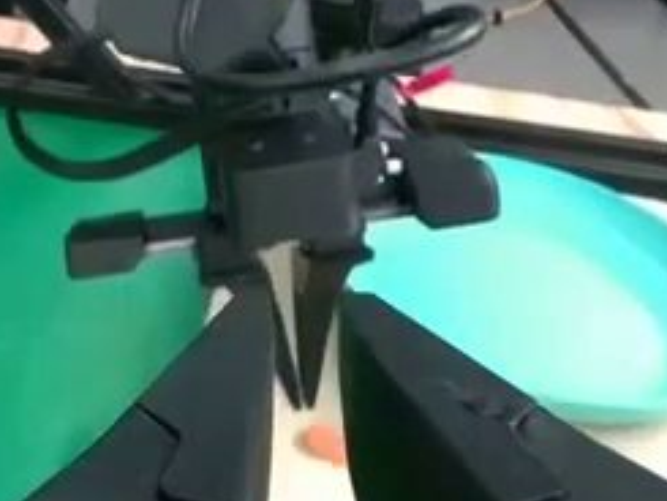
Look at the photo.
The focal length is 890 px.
Operator: For my depth test, please say which of point 605,456 and point 279,66 is the farther object.
Robot: point 279,66
Operator: Can you estimate how far point 619,91 is from point 605,456 (cm)? Just the number.
Robot: 326.8
Operator: How much more distant than point 592,197 is point 619,91 (cm)? Just the number.
Robot: 253.7
